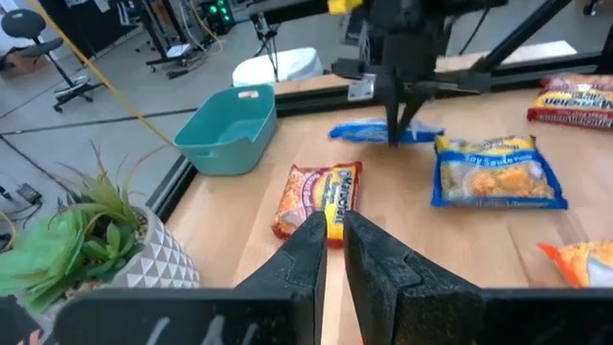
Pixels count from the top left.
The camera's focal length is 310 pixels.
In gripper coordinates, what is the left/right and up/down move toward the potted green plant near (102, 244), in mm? Left: 202 mm, down: 103 mm.
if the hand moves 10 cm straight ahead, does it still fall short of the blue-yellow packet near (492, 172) Yes.
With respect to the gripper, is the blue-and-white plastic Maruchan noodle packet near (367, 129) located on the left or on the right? Right.
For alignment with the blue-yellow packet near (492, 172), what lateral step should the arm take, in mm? Right: 206 mm.
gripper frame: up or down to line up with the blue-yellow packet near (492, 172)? Down.
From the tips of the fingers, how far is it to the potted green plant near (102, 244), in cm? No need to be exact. Roughly 27 cm.
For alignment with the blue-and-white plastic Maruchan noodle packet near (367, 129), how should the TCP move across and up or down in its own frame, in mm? Right: 83 mm, down: 47 mm.
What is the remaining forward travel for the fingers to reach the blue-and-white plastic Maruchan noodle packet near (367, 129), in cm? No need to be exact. Roughly 40 cm.
